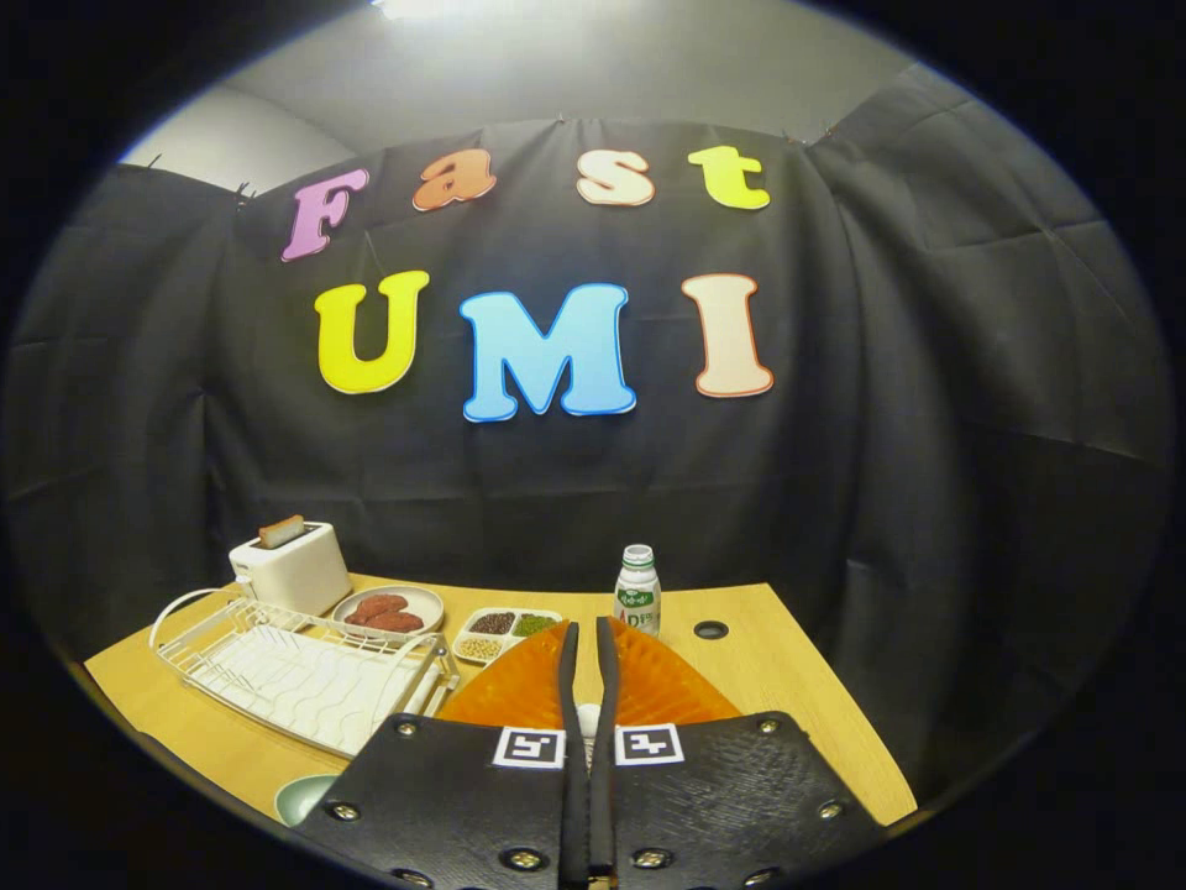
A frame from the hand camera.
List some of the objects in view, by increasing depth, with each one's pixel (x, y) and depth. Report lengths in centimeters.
1. white bottle: [638, 595], 45.7 cm
2. divided food tray: [471, 647], 50.7 cm
3. white toaster: [308, 574], 54.2 cm
4. white plate: [426, 605], 62.5 cm
5. colorful foam letter: [724, 169], 70.0 cm
6. colorful foam letter: [465, 174], 70.8 cm
7. colorful foam letter: [608, 177], 71.4 cm
8. colorful foam letter: [733, 368], 75.7 cm
9. colorful foam letter: [340, 367], 76.2 cm
10. colorful foam letter: [583, 335], 76.4 cm

